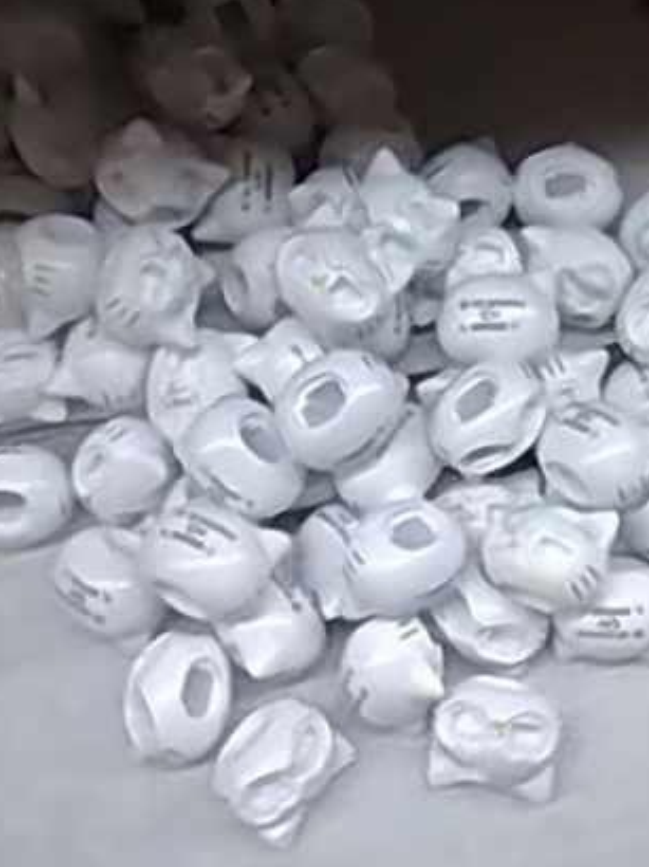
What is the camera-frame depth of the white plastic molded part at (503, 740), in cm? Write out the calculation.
Edges: (431, 720), (561, 740)
Actual span across the view ≈ 2.7 cm
Apparent span = √((561 − 431)² + (740 − 720)²) = 132 px
Focal length ≈ 1430 px
Depth = focal length × actual span ÷ apparent span = 1430 × 2.7 ÷ 132 = 29.3 cm
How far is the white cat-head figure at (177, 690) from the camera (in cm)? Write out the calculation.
Edges: (177, 630), (177, 766)
Actual span across the view ≈ 2.8 cm
Apparent span = 766 − 630 = 136 px
Depth = focal length × actual span ÷ apparent span = 1430 × 2.8 ÷ 136 = 29.4 cm
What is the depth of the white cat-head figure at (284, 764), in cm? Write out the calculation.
Edges: (318, 709), (236, 818)
Actual span across the view ≈ 2.7 cm
Apparent span = √((318 − 236)² + (818 − 709)²) = 136 px
Depth = focal length × actual span ÷ apparent span = 1430 × 2.7 ÷ 136 = 28.4 cm
